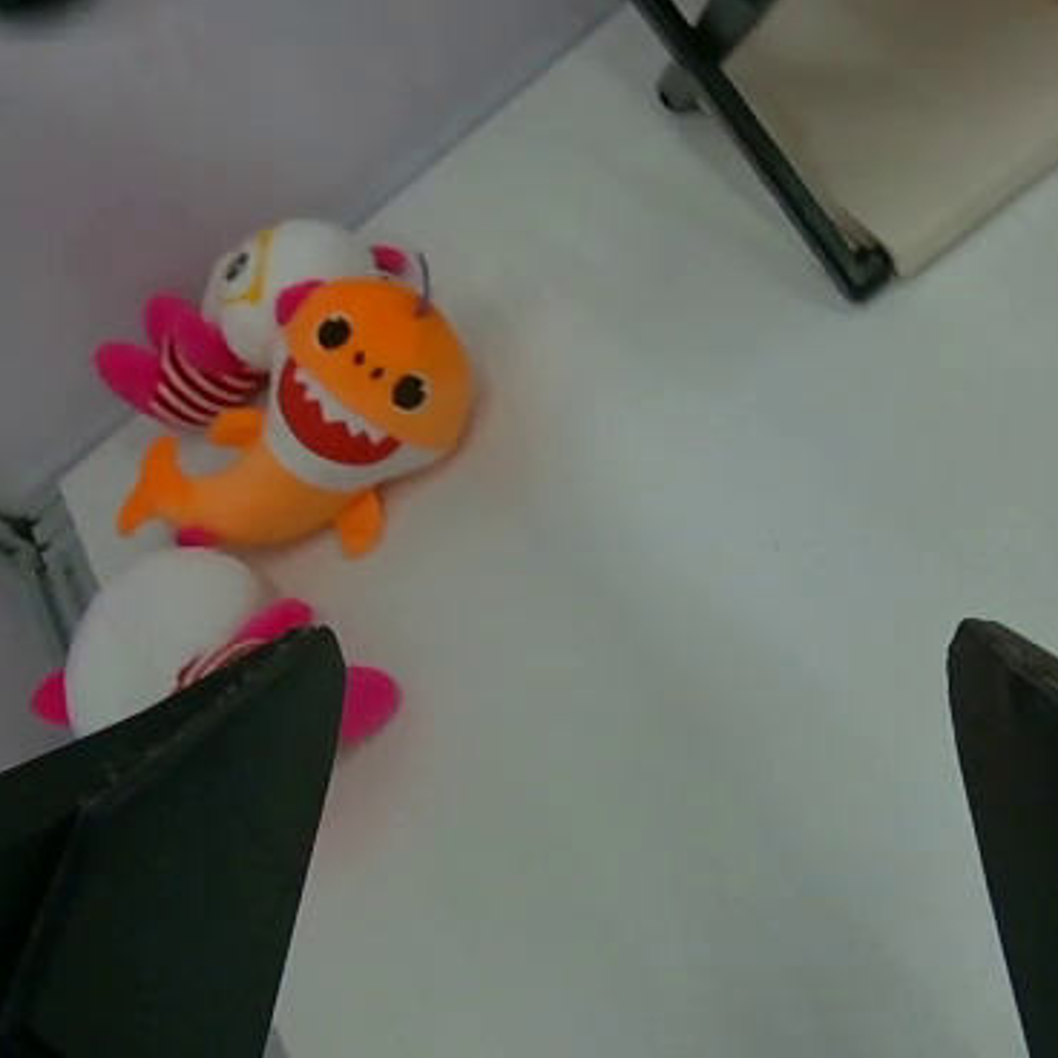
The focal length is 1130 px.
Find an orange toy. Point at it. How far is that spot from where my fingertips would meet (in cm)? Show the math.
Where the fingertips would meet: at (640, 652), depth ≈ 14.9 cm
Orange toy: at (372, 369), depth ≈ 62.3 cm
Forward = object depth − fingertip depth = 62.3 − 14.9 = 47.4 cm
Right of the fingertips ≈ -14.6 cm
Down from the fingertips ≈ -9.6 cm
Distance = √(forward² + right² + down²) = √(47.4² + (-14.6)² + (-9.6)²) = 50.5 cm
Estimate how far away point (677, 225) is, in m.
0.704
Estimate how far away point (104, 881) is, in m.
0.086
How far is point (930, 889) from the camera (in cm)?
47.5
